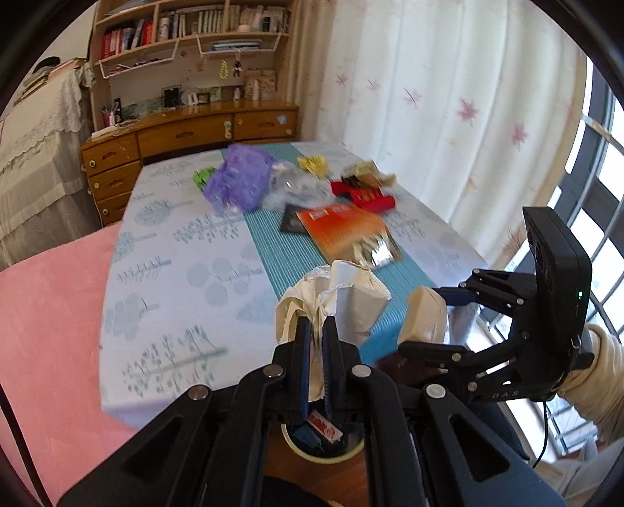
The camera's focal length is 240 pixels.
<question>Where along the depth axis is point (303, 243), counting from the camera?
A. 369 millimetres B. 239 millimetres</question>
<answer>A</answer>
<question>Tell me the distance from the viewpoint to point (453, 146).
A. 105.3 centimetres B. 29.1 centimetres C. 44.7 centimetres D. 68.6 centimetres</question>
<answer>C</answer>
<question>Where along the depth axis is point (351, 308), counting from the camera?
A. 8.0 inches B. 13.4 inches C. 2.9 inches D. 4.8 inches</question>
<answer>D</answer>
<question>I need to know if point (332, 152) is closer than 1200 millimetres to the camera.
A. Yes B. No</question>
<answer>A</answer>
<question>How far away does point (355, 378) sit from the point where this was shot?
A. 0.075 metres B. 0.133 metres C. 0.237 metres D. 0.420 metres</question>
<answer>A</answer>
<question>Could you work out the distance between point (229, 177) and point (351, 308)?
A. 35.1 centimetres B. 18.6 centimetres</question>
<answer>A</answer>
